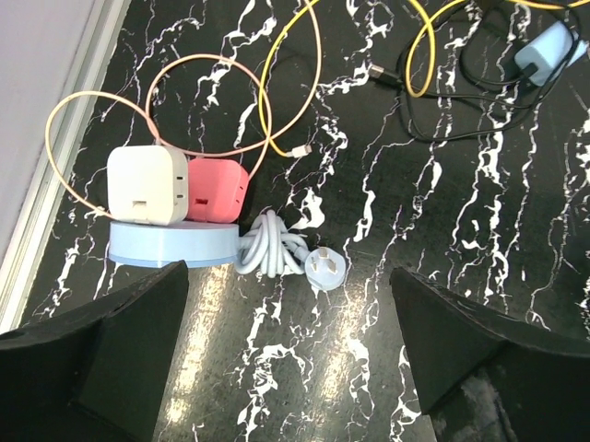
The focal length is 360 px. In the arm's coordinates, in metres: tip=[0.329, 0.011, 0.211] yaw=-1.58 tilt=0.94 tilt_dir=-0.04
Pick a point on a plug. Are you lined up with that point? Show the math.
Plug: at (324, 262)
Going straight down, the gripper lands at: (286, 260)
Error right in the image ≈ 0.033 m
Error up in the image ≈ -0.002 m
Image right, in the arm's axes = (cos(yaw), sin(yaw)) = (cos(-1.58), sin(-1.58)) = (-0.009, -1.000)
Image up, in the arm's axes = (-sin(yaw), cos(yaw)) = (1.000, -0.009)
Move = error right × image right + error up × image up = 0.033 × (-0.009, -1.000) + (-0.002) × (1.000, -0.009) = (-0.002, -0.033) m
Goal = tip + move = (0.329, 0.011) + (-0.002, -0.033) = (0.327, -0.022) m
Distance to move = √((-0.002)² + (-0.033)²) = 0.033 m
Lined up (within 0.02 m)? 0.033 ≥ 0.02, so no
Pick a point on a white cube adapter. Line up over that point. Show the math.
White cube adapter: at (146, 175)
Going straight down, the gripper lands at: (286, 260)
Error right in the image ≈ -0.101 m
Error up in the image ≈ 0.060 m
Image right, in the arm's axes = (cos(yaw), sin(yaw)) = (cos(-1.58), sin(-1.58)) = (-0.009, -1.000)
Image up, in the arm's axes = (-sin(yaw), cos(yaw)) = (1.000, -0.009)
Move = error right × image right + error up × image up = -0.101 × (-0.009, -1.000) + 0.060 × (1.000, -0.009) = (0.061, 0.100) m
Goal = tip + move = (0.329, 0.011) + (0.061, 0.100) = (0.390, 0.111) m
Distance to move = √(0.061² + 0.100²) = 0.117 m
Lined up before moving (within 0.02 m)? 0.117 ≥ 0.02, so no
